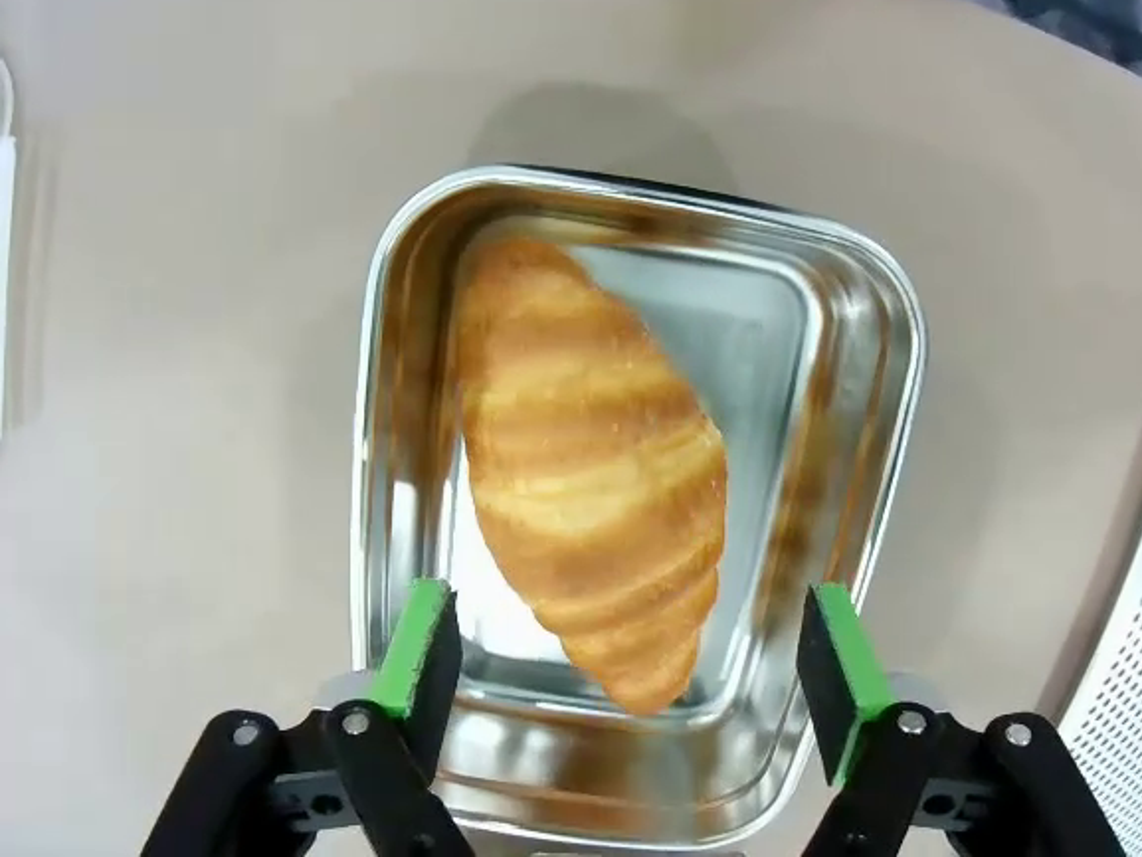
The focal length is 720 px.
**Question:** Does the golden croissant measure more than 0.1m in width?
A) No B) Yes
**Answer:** A)

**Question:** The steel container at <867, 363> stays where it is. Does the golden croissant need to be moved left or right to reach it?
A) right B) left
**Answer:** A)

